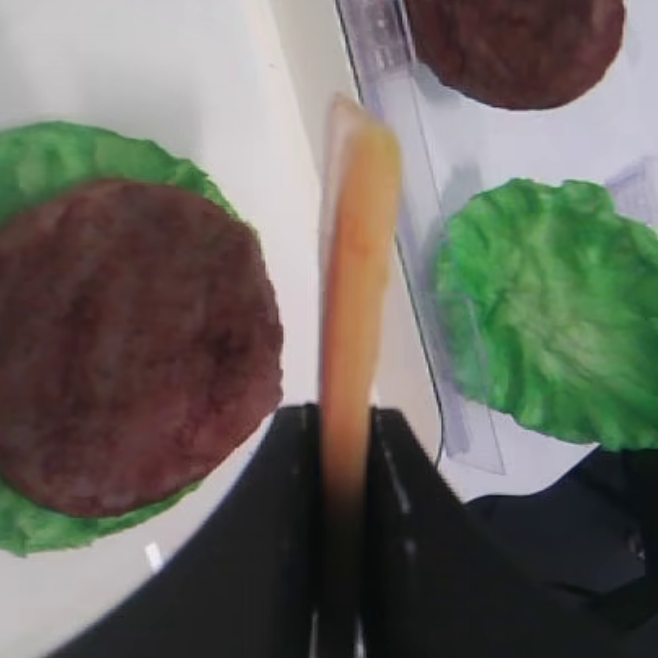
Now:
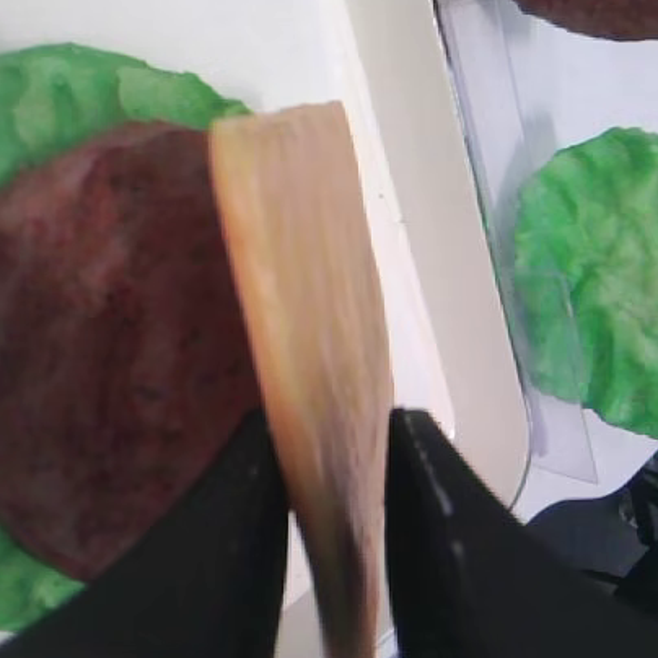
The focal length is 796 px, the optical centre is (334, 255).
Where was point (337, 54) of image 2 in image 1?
[280, 117]
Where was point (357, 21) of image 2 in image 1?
[296, 92]
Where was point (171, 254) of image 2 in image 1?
[122, 273]
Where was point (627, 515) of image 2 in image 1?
[637, 548]
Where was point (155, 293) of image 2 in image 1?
[109, 301]
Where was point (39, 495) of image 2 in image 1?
[20, 442]
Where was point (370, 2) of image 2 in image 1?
[306, 77]
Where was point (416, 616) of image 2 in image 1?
on the gripper
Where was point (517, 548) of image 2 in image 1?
on the gripper
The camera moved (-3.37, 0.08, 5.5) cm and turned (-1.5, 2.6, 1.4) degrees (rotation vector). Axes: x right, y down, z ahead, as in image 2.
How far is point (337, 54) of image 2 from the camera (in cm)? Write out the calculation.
Match in image 1: (280, 117)
Lens distortion: small
With the camera's turn undone = (280, 117) rotated by (1.5, -2.6, -1.4) degrees = (240, 97)
Parallax in x = 240 - 337 = -97 px
Pixels from centre = 240 - 334 = -94 px
Depth = (focal length × move right - pixels from centre × move ahead) / parallax = (796 × (-3.37) - (-94) × 5.5) / (-97) = (-2682.52 - (-517)) / (-97) = -2165.52 / (-97) = 22.3 cm
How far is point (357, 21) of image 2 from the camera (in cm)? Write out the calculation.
Match in image 1: (296, 92)
Lens distortion: small
With the camera's turn undone = (296, 92) rotated by (1.5, -2.6, -1.4) degrees = (255, 71)
Parallax in x = 255 - 357 = -102 px
Pixels from centre = 255 - 334 = -79 px
Depth = (focal length × move right - pixels from centre × move ahead) / parallax = (796 × (-3.37) - (-79) × 5.5) / (-102) = (-2682.52 - (-434.5)) / (-102) = -2248.02 / (-102) = 22.0 cm
